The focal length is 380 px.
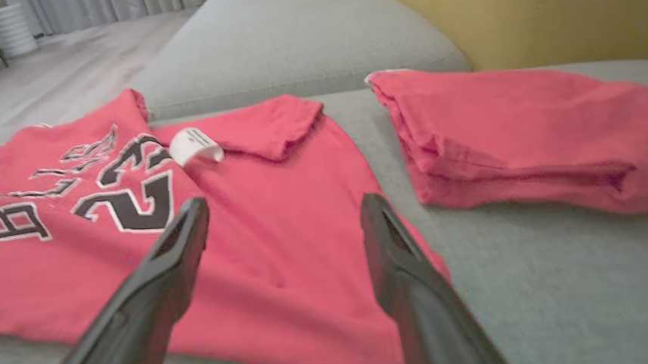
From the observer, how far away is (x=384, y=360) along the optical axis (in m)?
0.149

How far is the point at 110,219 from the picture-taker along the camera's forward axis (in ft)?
0.743

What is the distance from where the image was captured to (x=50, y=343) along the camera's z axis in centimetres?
16.3

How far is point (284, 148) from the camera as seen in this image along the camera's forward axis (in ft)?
0.879

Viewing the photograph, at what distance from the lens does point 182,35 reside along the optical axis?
79.1cm

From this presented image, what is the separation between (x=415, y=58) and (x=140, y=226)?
46.6 centimetres

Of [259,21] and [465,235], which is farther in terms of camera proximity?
[259,21]

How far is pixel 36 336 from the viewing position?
0.158 m

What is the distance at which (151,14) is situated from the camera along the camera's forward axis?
321.6 cm

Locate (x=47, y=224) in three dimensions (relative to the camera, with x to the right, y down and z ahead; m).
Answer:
(-0.172, 0.027, 0.215)

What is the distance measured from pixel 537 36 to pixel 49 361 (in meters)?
0.584

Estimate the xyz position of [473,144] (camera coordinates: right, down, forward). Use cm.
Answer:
(7.9, -2.0, 21.0)

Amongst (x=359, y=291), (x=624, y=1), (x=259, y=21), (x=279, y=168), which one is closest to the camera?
(x=359, y=291)

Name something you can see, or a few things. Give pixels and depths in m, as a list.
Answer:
- red cloth (263, 240): 0.201 m
- folded red garment (544, 141): 0.208 m

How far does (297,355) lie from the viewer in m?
0.148

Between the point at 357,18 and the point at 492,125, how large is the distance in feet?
1.715

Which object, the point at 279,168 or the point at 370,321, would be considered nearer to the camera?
the point at 370,321

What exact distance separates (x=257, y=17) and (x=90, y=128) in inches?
19.70
